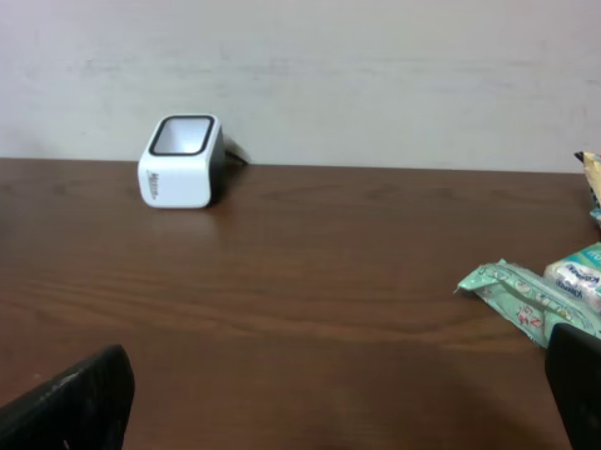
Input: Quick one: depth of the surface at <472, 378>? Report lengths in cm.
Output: The depth is 27.9 cm.
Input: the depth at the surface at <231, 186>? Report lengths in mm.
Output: Looks like 567 mm.
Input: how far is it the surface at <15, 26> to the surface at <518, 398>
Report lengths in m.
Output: ~0.748 m
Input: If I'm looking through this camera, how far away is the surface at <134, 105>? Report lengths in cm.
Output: 61.8 cm, roughly.
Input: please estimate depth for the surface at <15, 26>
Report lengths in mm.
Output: It's 591 mm away.
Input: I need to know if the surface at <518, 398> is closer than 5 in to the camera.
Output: nope
